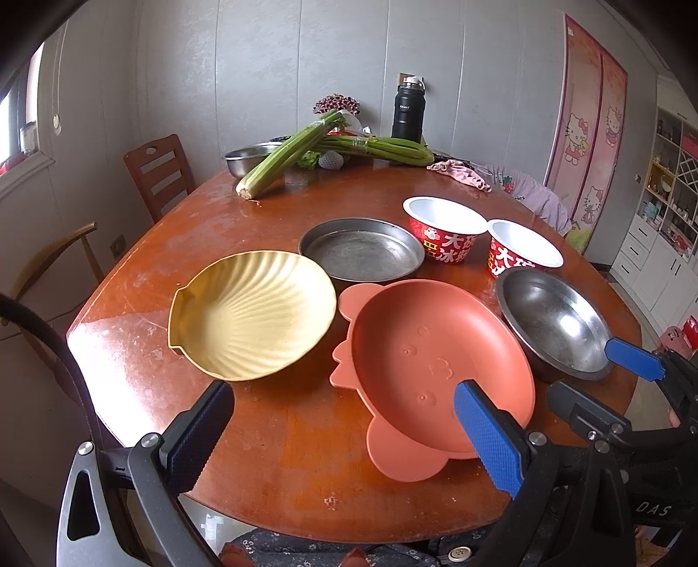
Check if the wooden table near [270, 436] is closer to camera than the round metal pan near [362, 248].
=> yep
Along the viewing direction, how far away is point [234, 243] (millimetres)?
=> 331 mm
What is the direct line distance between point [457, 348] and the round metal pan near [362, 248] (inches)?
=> 6.8 in
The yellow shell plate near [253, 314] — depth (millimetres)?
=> 227 mm
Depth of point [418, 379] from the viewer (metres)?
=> 0.184 m
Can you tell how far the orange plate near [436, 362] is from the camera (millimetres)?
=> 196 mm
